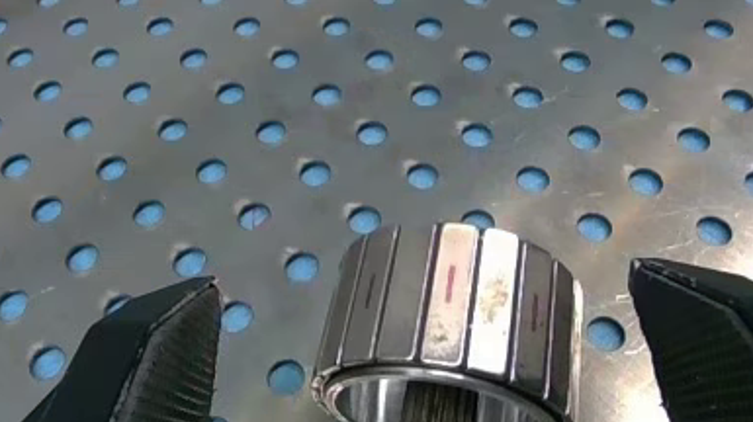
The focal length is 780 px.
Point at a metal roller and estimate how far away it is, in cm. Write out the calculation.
Position in the image: (446, 360)
Edges: (323, 336), (578, 359)
Span in pixels = sqrt((578 - 323)^2 + (359 - 336)^2) = 256 px
Real span: about 3.3 cm
Depth = focal length * real span / span in pixels = 780 * 3.3 / 256 = 10.1 cm
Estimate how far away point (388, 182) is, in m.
0.15
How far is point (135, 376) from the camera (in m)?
0.07
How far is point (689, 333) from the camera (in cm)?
9.4
